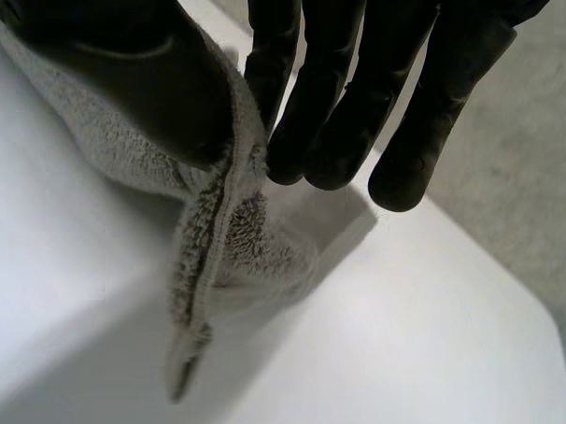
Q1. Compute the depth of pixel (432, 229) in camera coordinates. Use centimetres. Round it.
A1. 58 centimeters.

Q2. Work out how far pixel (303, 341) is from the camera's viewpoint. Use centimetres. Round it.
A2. 30 centimeters.

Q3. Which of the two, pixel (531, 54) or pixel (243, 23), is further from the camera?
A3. Pixel (243, 23).

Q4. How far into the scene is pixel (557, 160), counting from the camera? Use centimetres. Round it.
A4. 55 centimeters.

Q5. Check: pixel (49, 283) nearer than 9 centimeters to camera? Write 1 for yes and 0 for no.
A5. 0

